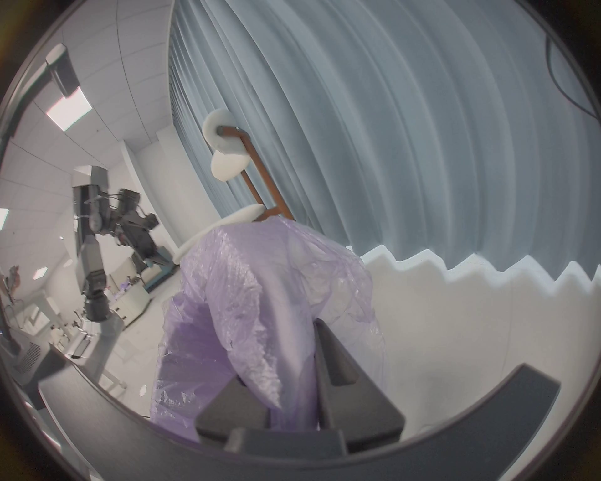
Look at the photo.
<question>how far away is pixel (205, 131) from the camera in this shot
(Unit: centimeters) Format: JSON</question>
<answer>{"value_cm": 35.6}</answer>
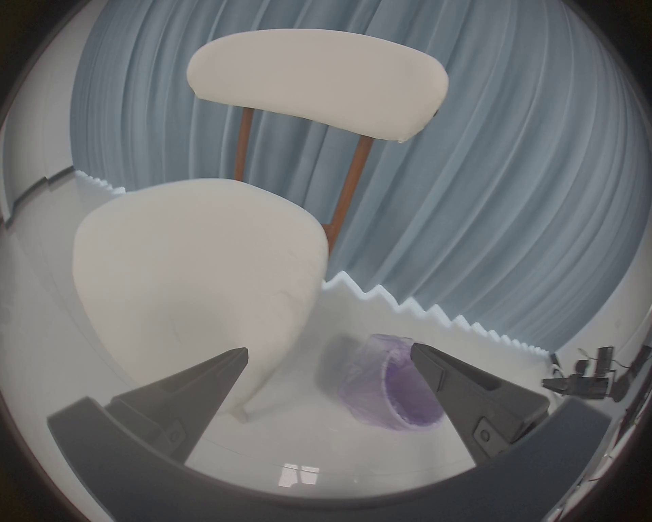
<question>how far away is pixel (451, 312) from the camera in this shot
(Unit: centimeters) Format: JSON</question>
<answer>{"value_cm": 83.8}</answer>
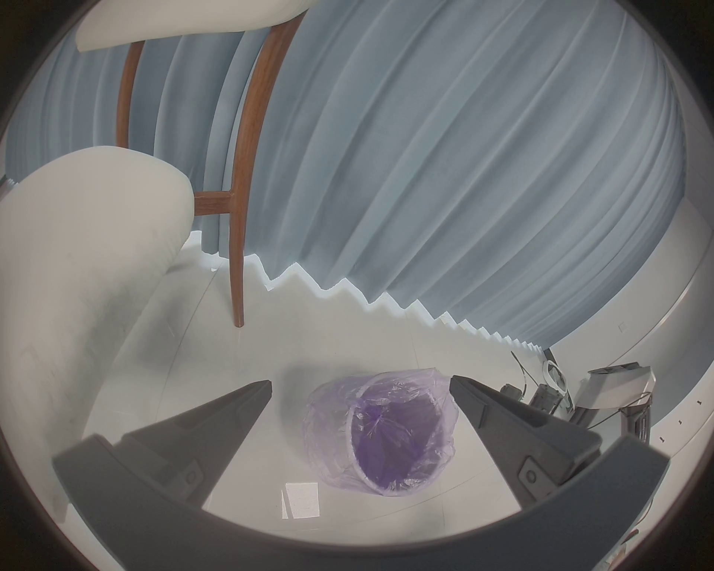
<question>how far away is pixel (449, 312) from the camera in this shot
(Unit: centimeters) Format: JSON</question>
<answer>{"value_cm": 97.9}</answer>
